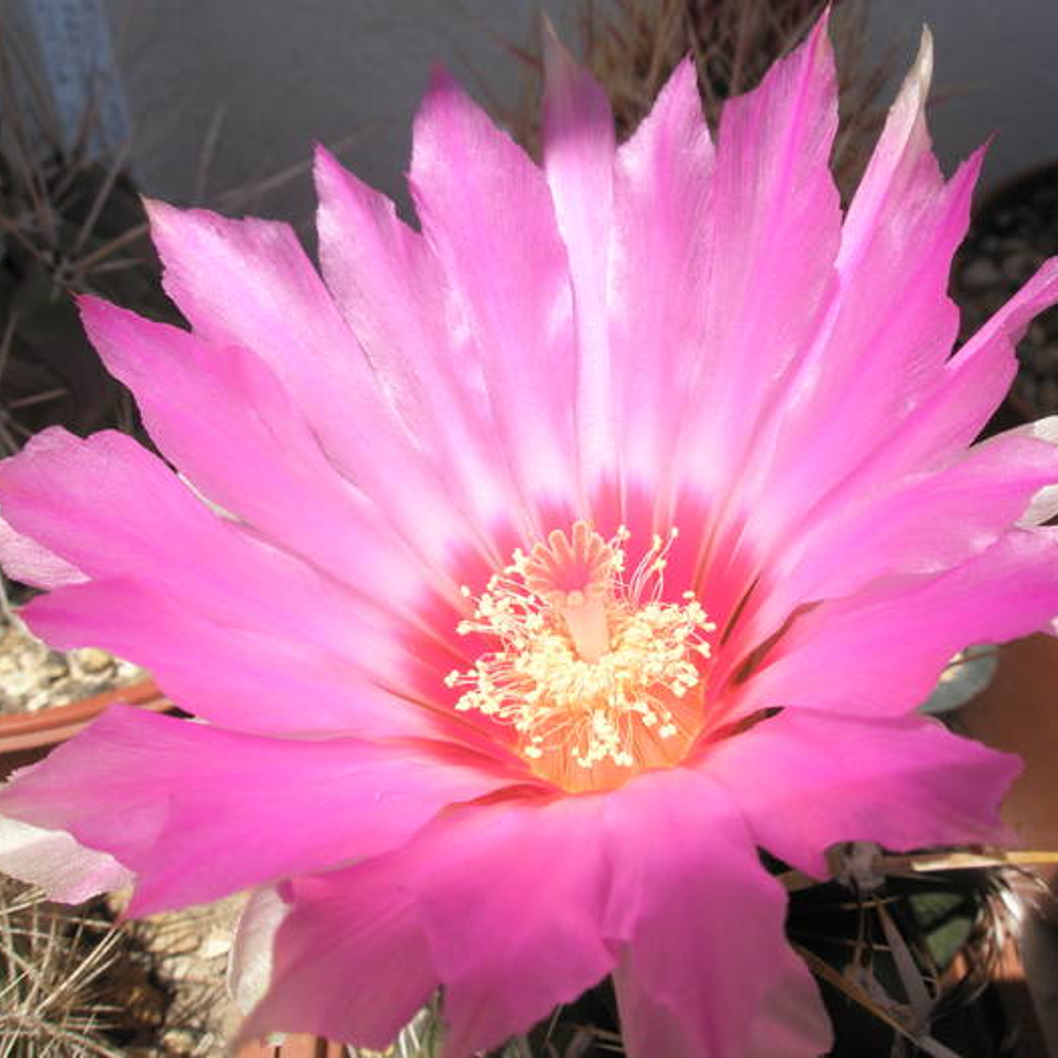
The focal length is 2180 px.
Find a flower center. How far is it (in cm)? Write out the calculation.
Pixel: (589, 659)
Endpoints: (539, 543), (637, 770)
Apparent size = √((637 − 539)² + (770 − 543)²) = 247 px
Actual size ≈ 1.9 cm
Depth = focal length × actual size ÷ apparent size = 2180 × 1.9 ÷ 247 = 16.8 cm
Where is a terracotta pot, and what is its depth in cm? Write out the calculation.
Pixel: (968, 1028)
Endpoints: (242, 1052), (1034, 1010)
Apparent size = √((1034 − 242)² + (1052 − 1010)²) = 793 px
Actual size ≈ 6.6 cm
Depth = focal length × actual size ÷ apparent size = 2180 × 6.6 ÷ 793 = 18.1 cm
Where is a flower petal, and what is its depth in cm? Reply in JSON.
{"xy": [228, 801], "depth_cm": 13.0}
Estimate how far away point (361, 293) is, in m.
0.154
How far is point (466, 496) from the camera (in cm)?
16.6
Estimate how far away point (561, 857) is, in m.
0.132
